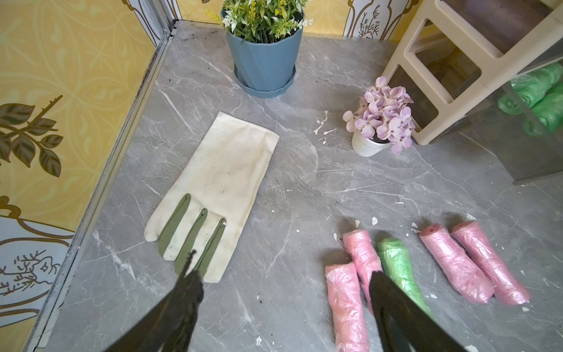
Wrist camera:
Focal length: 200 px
1. Which half of the picture would contain the green roll at (391, 251), right or left, after a flip that keeps the left and right edges where they are?
right
2. Suppose a haze effect is added that grows stronger toward the bottom of the picture; which of the pink roll at (350, 330) or the green roll at (391, 251) looks hazier?
the pink roll
3. Which edge of the photo, right or left, is the green roll at (391, 251) nearer to?
right
4. If the pink roll at (350, 330) tows the purplish roll at (468, 279) behind it, which way is the pair heading in the image, left or right?
left
5. Rotate this picture by 180°. Which side is the pink roll at (350, 330) on relative to the purplish roll at (468, 279), left or right?
right
